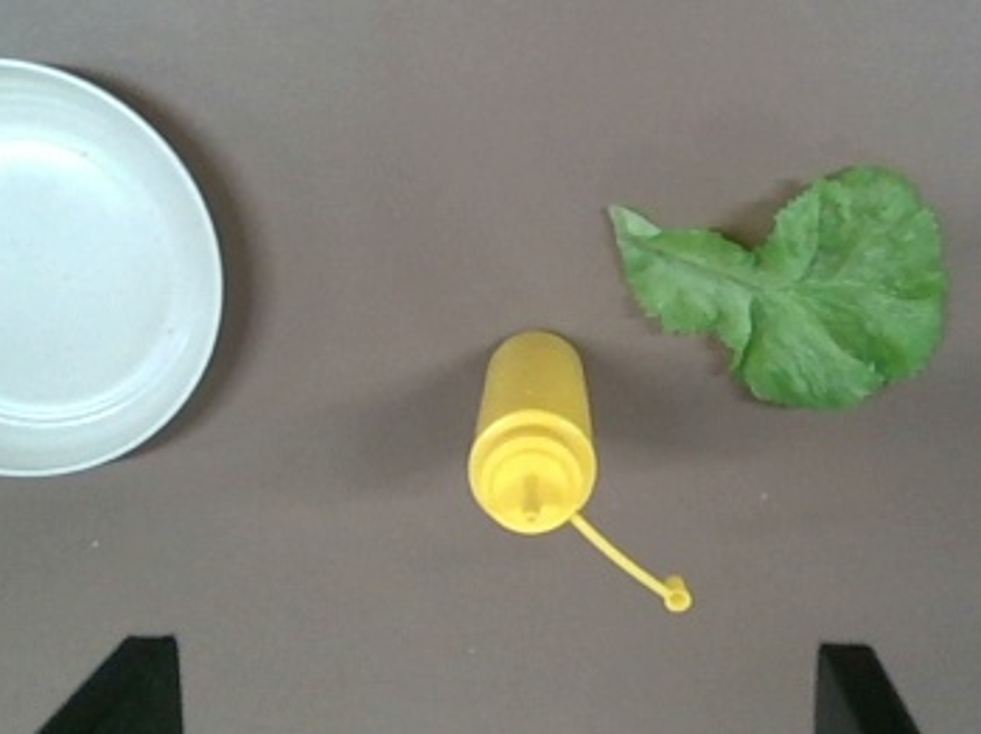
### Which way in the image would the leaf need to slide to cover the yellow squeeze bottle @ (531, 466), left or right?
left

### If the items were listed from top to bottom as they appear in the image, would the yellow squeeze bottle @ (531, 466) come after the leaf?
yes

### In a vertically flipped version of this photo, is the leaf on the left or right?
right

